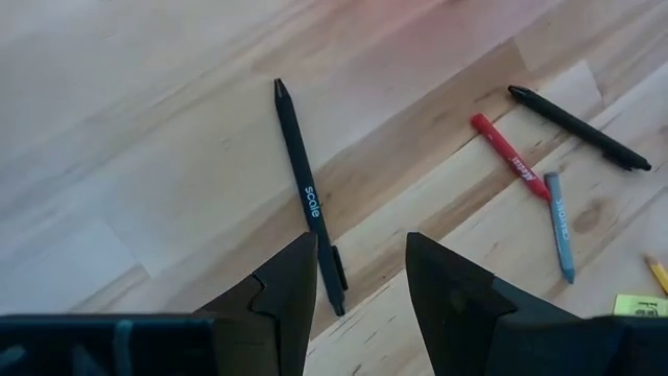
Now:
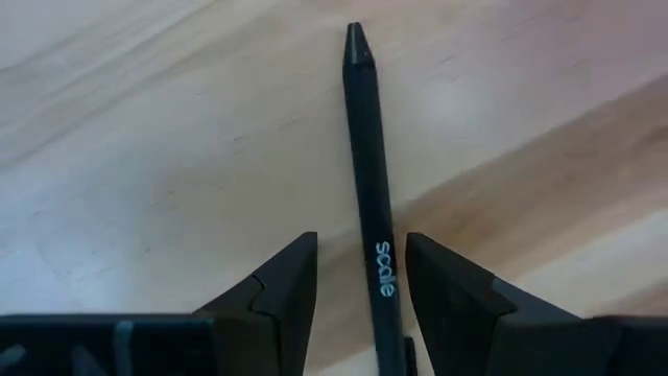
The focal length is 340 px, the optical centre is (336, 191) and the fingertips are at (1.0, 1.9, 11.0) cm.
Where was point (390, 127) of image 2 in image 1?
[305, 123]
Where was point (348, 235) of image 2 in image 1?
[290, 189]
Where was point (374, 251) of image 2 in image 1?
[304, 192]
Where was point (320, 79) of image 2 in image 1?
[261, 106]
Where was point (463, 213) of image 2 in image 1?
[350, 169]
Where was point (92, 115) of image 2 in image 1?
[138, 139]
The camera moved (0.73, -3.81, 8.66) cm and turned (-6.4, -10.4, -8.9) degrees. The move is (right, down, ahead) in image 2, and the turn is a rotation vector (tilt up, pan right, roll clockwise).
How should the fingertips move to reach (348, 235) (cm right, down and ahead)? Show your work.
In image 1: (290, 189)
Lens distortion: small
With the camera's turn undone = (290, 189) rotated by (6.4, 10.4, 8.9) degrees = (356, 149)
Shift in y = 149 - 235 = -86 px
Pixels from centre = 149 - 191 = -42 px
Depth = (focal length · move down - pixels from centre · move ahead) / shift = (340 · (-3.81) - (-42) · 8.66) / (-86) = (-1295.4 - (-363.72)) / (-86) = -931.68 / (-86) = 10.8 cm
Right of the camera = (x - centre x) · depth / focal length = (348 - 336) · 10.8 / 340 = 0.4 cm
Down from the camera = (y - centre y) · depth / focal length = (235 - 191) · 10.8 / 340 = 1.4 cm
From the fingertips = (right, down, depth) - fingertips = (0.4, 1.4, 10.8) - (1.0, 1.9, 11.0) = (-0.6, -0.5, -0.2) cm
Between the fingers? yes
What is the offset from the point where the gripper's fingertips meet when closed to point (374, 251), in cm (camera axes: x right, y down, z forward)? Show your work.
In image 1: (304, 192)
Lens distortion: small
With the camera's turn undone = (304, 192) rotated by (6.4, 10.4, 8.9) degrees = (369, 154)
Shift in y = 154 - 251 = -97 px
Pixels from centre = 154 - 191 = -37 px
Depth = (focal length · move down - pixels from centre · move ahead) / shift = (340 · (-3.81) - (-37) · 8.66) / (-97) = (-1295.4 - (-320.42)) / (-97) = -974.98 / (-97) = 10.1 cm
Right of the camera = (x - centre x) · depth / focal length = (374 - 336) · 10.1 / 340 = 1.1 cm
Down from the camera = (y - centre y) · depth / focal length = (251 - 191) · 10.1 / 340 = 1.8 cm
From the fingertips = (right, down, depth) - fingertips = (1.1, 1.8, 10.1) - (1.0, 1.9, 11.0) = (0.1, -0.1, -0.9) cm
Between the fingers? yes
